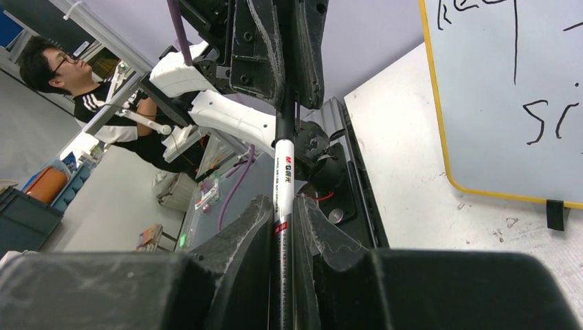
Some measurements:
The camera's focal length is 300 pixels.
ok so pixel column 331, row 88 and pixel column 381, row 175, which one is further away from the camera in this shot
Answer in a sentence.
Between pixel column 331, row 88 and pixel column 381, row 175, the object deeper in the scene is pixel column 331, row 88.
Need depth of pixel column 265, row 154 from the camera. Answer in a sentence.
The z-distance from the camera to pixel column 265, row 154 is 33.5 inches.
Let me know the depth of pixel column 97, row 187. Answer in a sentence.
Along the camera's viewing axis, pixel column 97, row 187 is 103.3 inches out.
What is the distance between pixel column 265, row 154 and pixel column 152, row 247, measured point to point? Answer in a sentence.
Pixel column 152, row 247 lies at a distance from pixel column 265, row 154 of about 73.4 inches.
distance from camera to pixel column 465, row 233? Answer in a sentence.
The distance between the lens and pixel column 465, row 233 is 14.4 inches.
